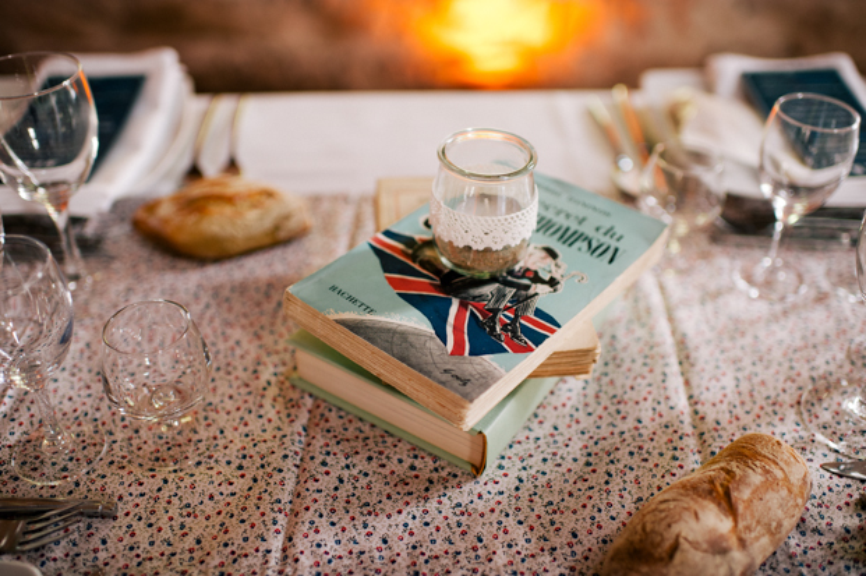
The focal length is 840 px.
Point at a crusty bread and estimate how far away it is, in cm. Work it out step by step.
Position in the image: (222, 218)
Opposite edges: (133, 222), (308, 214)
Span in the image = √((308 - 133)² + (222 - 214)²) = 175 px
Real span ≈ 12.5 cm
Depth = focal length × real span / span in the image = 840 × 12.5 / 175 = 60.0 cm
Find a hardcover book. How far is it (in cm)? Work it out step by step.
Position in the image: (467, 311)
Opposite edges: (325, 342), (663, 247)
Span in the image = √((663 - 325)² + (342 - 247)²) = 351 px
Real span ≈ 19.7 cm
Depth = focal length × real span / span in the image = 840 × 19.7 / 351 = 47.1 cm
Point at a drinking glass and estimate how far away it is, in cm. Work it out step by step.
Position in the image: (799, 179)
Opposite edges: (763, 296), (822, 98)
Span in the image = √((822 - 763)² + (296 - 98)²) = 207 px
Real span ≈ 13.9 cm
Depth = focal length × real span / span in the image = 840 × 13.9 / 207 = 56.4 cm
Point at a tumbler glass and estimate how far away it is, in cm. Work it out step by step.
Position in the image: (156, 380)
Opposite edges: (148, 300), (165, 469)
Span in the image = √((165 - 148)² + (469 - 300)²) = 170 px
Real span ≈ 9.6 cm
Depth = focal length × real span / span in the image = 840 × 9.6 / 170 = 47.4 cm
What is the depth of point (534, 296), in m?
0.478
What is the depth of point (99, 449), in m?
0.477
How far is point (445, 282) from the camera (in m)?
0.487
